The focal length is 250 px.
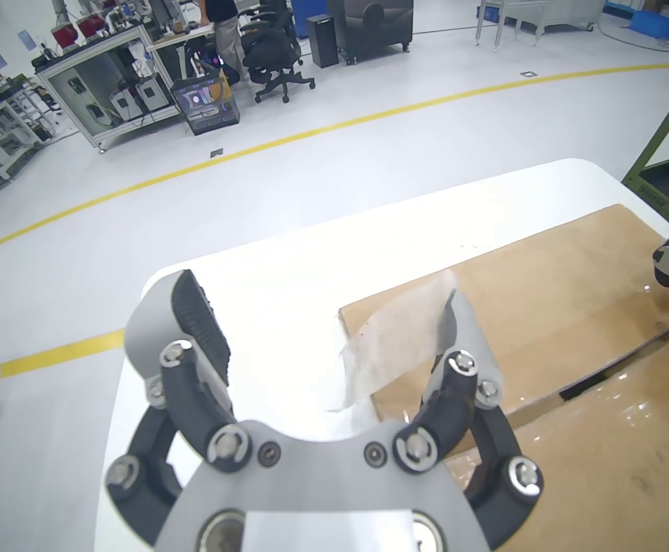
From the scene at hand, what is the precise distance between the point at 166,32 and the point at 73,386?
292.1 cm

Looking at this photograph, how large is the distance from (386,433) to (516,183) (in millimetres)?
609

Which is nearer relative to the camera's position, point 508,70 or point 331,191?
point 331,191

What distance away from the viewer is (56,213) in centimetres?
200.4

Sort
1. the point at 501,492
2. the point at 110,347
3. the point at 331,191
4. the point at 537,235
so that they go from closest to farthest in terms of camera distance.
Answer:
the point at 501,492 < the point at 537,235 < the point at 110,347 < the point at 331,191

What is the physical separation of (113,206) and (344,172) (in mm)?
1819

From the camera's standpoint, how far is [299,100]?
241.2 cm

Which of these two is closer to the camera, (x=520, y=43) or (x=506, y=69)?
(x=506, y=69)

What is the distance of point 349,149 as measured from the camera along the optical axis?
1772 millimetres

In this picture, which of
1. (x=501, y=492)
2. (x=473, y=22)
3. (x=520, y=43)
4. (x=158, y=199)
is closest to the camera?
(x=501, y=492)

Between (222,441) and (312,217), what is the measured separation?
1.425 metres

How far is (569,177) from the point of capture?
1.558 ft

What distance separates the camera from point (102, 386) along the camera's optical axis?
3.433 ft

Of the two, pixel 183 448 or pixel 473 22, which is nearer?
pixel 183 448

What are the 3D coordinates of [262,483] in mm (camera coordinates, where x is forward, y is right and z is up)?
(56, -15, -48)

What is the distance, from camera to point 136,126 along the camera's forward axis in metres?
2.468

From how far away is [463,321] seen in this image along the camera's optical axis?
0.337ft

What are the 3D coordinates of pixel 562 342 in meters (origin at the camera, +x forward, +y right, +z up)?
(0.173, 0.173, -0.048)

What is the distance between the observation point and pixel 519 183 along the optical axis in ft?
1.605

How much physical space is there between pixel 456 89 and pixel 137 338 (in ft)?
9.410

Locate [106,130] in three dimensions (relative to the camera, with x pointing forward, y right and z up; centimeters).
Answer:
(244.0, -229.8, 153.8)

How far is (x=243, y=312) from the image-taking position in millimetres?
429

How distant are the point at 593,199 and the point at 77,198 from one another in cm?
322.4
